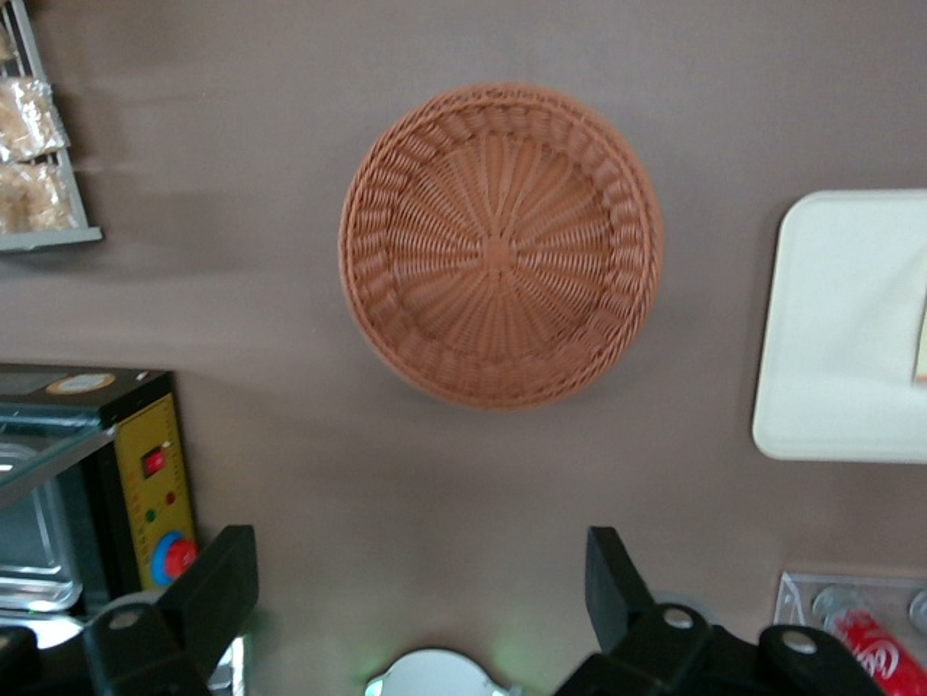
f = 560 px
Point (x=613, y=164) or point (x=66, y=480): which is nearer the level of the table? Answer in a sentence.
Point (x=613, y=164) is lower.
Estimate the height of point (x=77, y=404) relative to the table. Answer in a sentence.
Its height is 4.4in.
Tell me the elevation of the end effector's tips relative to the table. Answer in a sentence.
I'd estimate 16.9in.
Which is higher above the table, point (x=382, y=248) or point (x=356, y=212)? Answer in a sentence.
Point (x=356, y=212) is higher.
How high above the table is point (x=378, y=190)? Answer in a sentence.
Its height is 1.3in.
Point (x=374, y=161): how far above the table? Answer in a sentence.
It's 1.9in up.
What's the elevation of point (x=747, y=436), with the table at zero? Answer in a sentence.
Its height is 0.0in.
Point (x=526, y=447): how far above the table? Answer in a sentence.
Its height is 0.0in.
